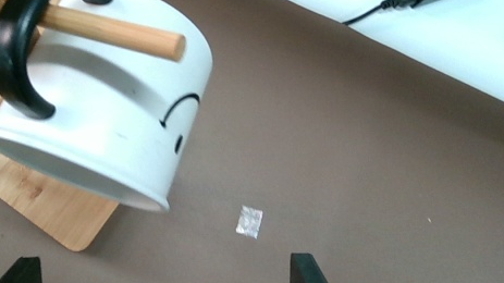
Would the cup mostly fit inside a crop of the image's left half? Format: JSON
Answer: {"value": "yes"}
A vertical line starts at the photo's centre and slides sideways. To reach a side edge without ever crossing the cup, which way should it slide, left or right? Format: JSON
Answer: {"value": "right"}
